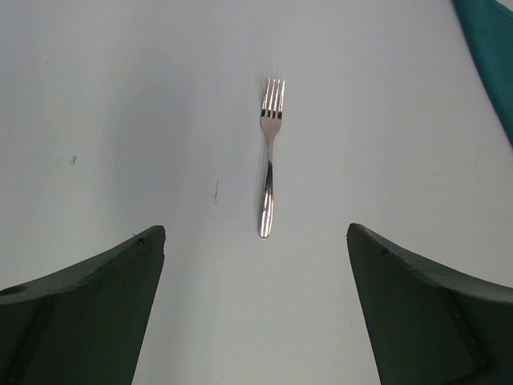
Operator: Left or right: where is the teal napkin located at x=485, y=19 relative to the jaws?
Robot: Right
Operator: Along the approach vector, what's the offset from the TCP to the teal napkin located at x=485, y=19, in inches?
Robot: 13.1in
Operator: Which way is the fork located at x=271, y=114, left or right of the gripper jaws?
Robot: Right
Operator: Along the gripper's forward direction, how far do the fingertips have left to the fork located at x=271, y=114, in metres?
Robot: 0.198m
